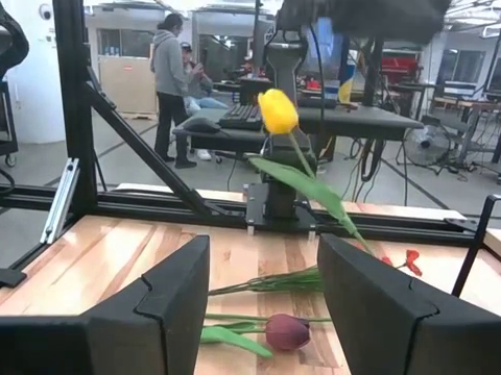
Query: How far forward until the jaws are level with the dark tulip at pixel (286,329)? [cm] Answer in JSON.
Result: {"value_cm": 17.7}
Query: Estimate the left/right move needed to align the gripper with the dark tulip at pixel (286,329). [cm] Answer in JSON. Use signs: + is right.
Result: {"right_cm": 4.4}
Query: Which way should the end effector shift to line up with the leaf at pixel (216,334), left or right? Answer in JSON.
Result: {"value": "left"}
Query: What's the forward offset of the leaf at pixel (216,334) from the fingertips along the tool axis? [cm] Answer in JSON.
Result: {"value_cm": 17.6}
